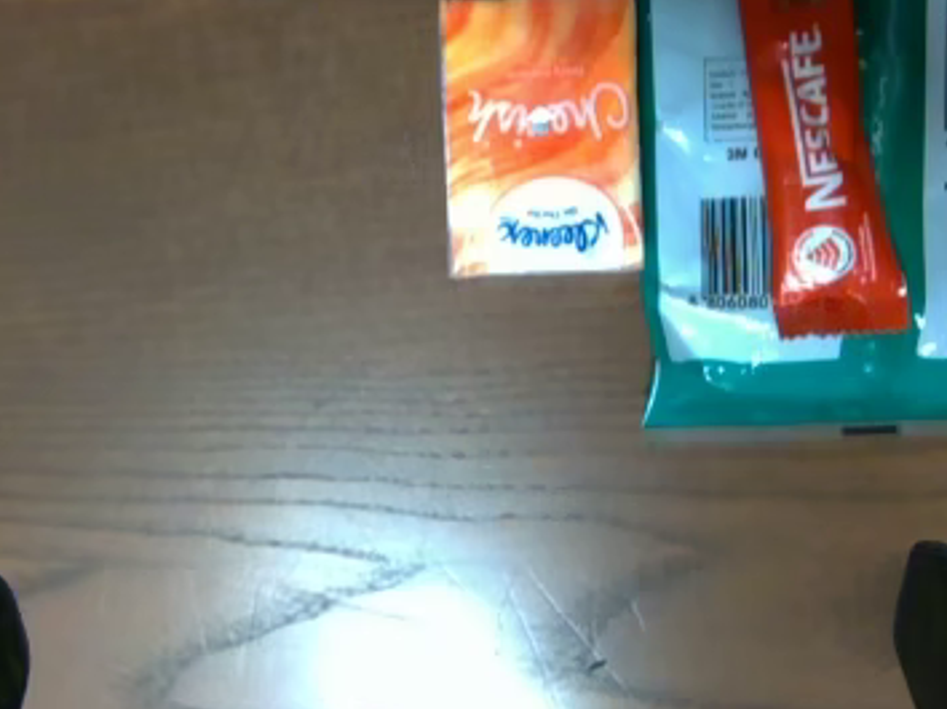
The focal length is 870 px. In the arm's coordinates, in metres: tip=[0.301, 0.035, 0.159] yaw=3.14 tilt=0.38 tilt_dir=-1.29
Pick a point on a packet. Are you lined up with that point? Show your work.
Packet: at (835, 268)
Where the gripper would land: (505, 398)
Error right in the picture ≈ 0.088 m
Error up in the picture ≈ 0.040 m
Picture right, in the arm's axes = (cos(yaw), sin(yaw)) = (cos(3.14), sin(3.14)) = (-1.000, 0.002)
Picture up, in the arm's axes = (-sin(yaw), cos(yaw)) = (-0.002, -1.000)
Move = error right × picture right + error up × picture up = 0.088 × (-1.000, 0.002) + 0.040 × (-0.002, -1.000) = (-0.088, -0.040) m
Goal = tip + move = (0.301, 0.035) + (-0.088, -0.040) = (0.213, -0.005) m
Length of the move = √((-0.088)² + (-0.040)²) = 0.097 m
Lined up (within 0.02 m)? 0.097 ≥ 0.02, so no
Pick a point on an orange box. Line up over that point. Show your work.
Orange box: at (539, 52)
Where the gripper would land: (505, 398)
Error right in the picture ≈ 0.010 m
Error up in the picture ≈ 0.095 m
Picture right, in the arm's axes = (cos(yaw), sin(yaw)) = (cos(3.14), sin(3.14)) = (-1.000, 0.002)
Picture up, in the arm's axes = (-sin(yaw), cos(yaw)) = (-0.002, -1.000)
Move = error right × picture right + error up × picture up = 0.010 × (-1.000, 0.002) + 0.095 × (-0.002, -1.000) = (-0.010, -0.095) m
Goal = tip + move = (0.301, 0.035) + (-0.010, -0.095) = (0.291, -0.060) m
Length of the move = √((-0.010)² + (-0.095)²) = 0.096 m
Lined up before moving (within 0.02 m)? 0.096 ≥ 0.02, so no
